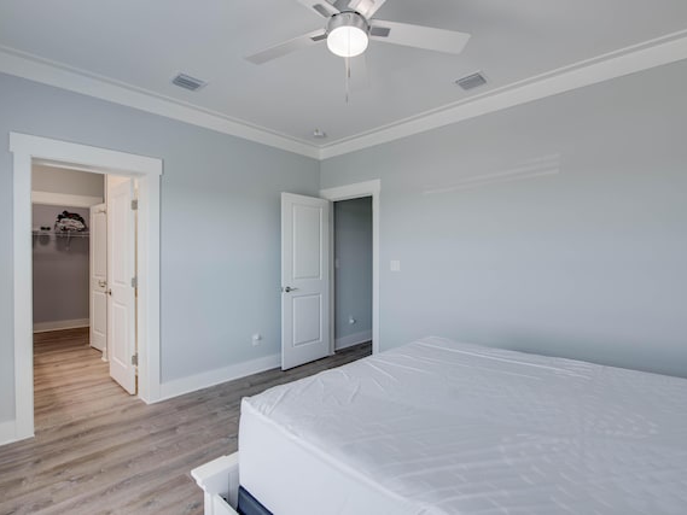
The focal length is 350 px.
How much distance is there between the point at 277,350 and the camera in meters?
3.96

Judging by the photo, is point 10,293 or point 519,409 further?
point 10,293

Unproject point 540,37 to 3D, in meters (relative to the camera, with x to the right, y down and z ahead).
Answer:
(1.24, -1.38, 2.17)

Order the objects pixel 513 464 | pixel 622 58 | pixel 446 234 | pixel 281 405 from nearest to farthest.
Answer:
pixel 513 464
pixel 281 405
pixel 622 58
pixel 446 234

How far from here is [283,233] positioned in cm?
381

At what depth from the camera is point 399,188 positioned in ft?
11.8

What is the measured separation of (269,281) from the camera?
388cm

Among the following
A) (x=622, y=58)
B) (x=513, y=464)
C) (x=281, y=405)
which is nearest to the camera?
(x=513, y=464)

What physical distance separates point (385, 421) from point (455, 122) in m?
2.79

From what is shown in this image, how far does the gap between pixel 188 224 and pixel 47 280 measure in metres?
4.44

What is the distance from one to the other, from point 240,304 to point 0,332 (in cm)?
179

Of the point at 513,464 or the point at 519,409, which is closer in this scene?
the point at 513,464

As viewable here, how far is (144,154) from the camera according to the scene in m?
2.94

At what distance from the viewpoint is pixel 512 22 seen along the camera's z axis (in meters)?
2.02

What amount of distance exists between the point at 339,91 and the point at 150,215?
193 centimetres

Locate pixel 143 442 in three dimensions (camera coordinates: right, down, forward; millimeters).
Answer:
(-1381, 1272, 2376)

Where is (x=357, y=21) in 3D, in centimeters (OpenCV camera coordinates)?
(7, -108, 158)

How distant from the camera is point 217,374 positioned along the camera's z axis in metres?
3.44

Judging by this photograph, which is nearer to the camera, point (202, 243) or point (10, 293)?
point (10, 293)

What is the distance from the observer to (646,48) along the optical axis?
2258 mm

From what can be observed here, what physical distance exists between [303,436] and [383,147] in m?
3.17

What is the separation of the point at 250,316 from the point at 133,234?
4.48 ft

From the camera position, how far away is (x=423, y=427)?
124cm
